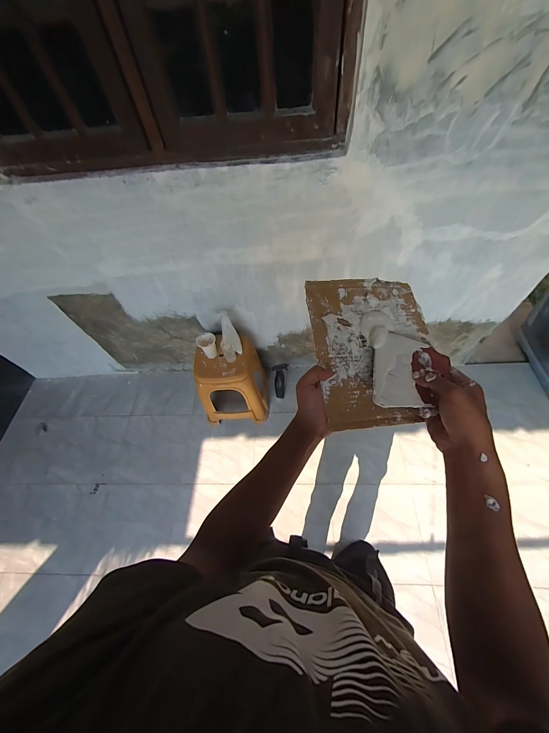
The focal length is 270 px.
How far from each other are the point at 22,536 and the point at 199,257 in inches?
62.43

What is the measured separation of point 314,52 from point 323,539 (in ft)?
5.476

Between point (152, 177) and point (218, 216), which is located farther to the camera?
point (218, 216)

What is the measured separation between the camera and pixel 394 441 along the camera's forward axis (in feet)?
4.675

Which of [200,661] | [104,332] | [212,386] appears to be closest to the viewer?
[200,661]

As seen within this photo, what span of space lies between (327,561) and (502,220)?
1177 millimetres

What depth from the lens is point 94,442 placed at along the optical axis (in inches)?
63.34

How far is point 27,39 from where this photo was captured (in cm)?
63.1

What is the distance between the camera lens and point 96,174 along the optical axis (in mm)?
869

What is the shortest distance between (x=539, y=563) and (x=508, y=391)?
0.800 metres

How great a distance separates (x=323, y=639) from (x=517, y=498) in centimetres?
156.0

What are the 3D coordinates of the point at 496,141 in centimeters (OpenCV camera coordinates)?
(61.0, -61.7, 75.6)

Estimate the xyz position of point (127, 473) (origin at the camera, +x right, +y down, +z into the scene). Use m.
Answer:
(-0.824, 0.598, 1.545)

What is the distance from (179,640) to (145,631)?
0.091ft

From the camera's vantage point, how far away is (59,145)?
2.647 feet

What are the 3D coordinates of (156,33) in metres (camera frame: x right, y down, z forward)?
(-0.275, -0.771, 0.637)

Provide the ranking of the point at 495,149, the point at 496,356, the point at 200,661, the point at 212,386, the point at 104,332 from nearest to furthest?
the point at 200,661 → the point at 495,149 → the point at 212,386 → the point at 104,332 → the point at 496,356

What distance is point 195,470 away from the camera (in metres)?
1.550

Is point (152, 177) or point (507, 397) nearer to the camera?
point (152, 177)

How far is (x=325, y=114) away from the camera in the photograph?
29.27 inches

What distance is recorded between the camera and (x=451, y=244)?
3.365 feet

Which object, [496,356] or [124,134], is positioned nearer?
[124,134]

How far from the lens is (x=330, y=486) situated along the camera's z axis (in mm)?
1377
